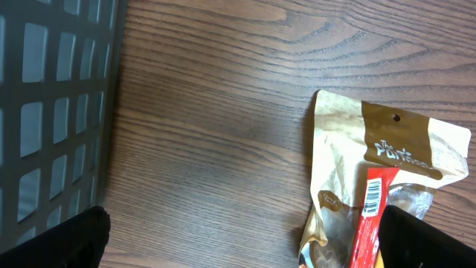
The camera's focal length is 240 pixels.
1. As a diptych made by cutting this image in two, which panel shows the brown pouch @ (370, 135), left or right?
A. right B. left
A. right
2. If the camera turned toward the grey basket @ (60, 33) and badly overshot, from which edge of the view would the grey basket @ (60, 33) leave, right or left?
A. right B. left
A. right
